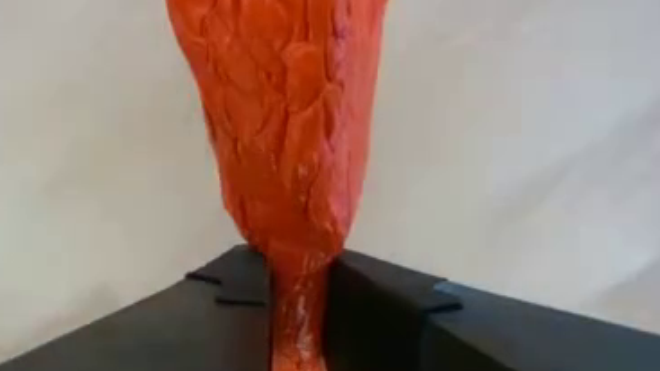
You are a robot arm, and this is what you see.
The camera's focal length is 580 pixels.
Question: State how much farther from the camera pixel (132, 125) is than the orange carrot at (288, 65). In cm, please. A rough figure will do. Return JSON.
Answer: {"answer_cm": 7}

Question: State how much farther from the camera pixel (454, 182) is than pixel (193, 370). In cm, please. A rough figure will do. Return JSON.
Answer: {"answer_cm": 13}

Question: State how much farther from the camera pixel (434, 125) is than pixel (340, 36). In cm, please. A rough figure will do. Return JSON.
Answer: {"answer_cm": 9}

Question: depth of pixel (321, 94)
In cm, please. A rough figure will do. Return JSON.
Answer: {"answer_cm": 8}

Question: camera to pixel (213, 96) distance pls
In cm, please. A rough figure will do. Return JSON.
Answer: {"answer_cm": 8}

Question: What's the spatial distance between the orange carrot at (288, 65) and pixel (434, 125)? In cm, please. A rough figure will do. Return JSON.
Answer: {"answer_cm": 10}

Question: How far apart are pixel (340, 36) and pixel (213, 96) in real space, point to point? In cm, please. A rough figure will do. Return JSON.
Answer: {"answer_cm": 2}

